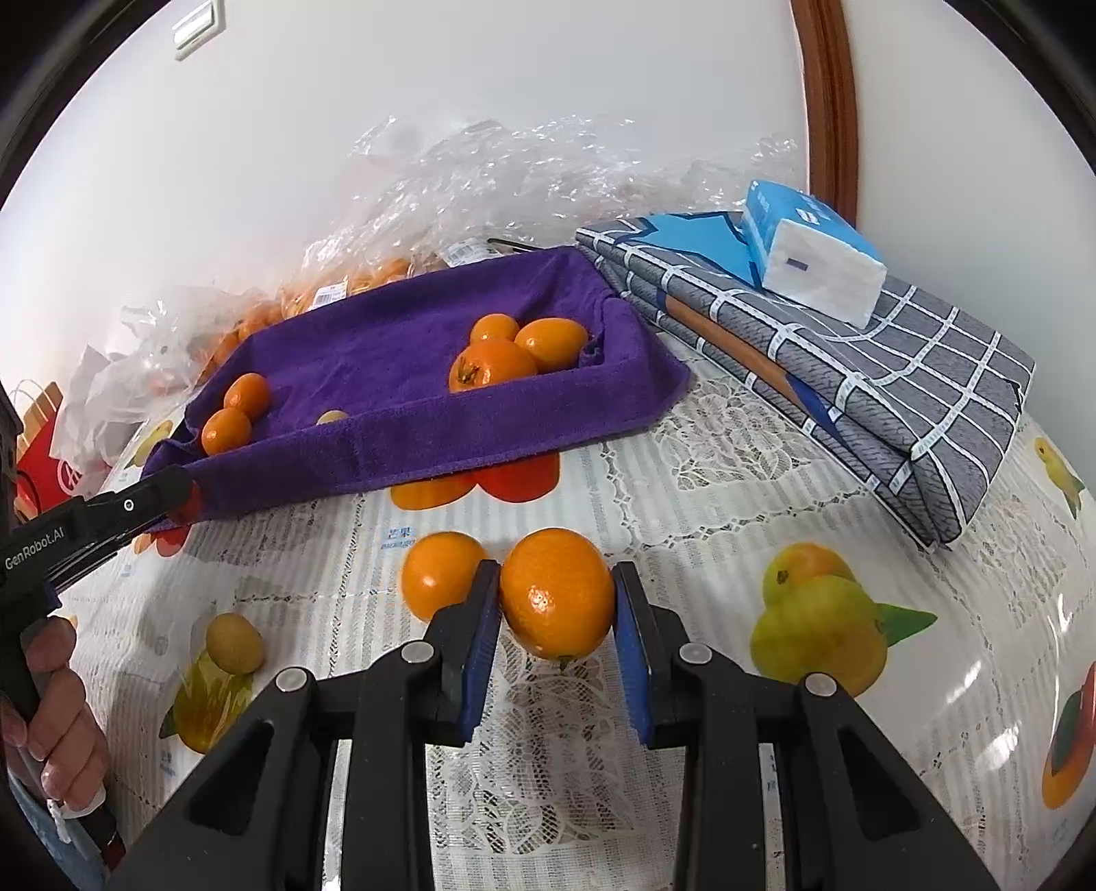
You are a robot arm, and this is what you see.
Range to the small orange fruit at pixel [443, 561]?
around 122 mm
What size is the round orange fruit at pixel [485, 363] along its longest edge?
around 37 mm
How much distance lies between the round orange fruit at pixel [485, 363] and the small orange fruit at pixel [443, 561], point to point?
around 99 mm
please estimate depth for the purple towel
around 292 mm
